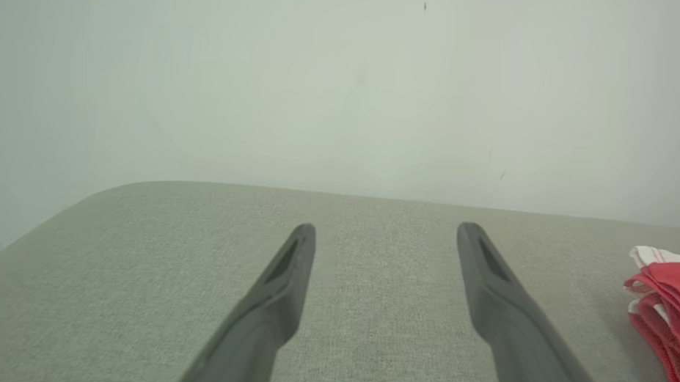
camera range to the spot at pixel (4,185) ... 679 millimetres
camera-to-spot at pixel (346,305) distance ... 268 millimetres
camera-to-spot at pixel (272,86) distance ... 589 millimetres
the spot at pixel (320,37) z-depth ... 560 millimetres
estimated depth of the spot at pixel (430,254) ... 335 millimetres
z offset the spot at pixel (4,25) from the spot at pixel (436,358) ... 356 millimetres
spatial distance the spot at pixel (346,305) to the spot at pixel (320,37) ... 433 millimetres
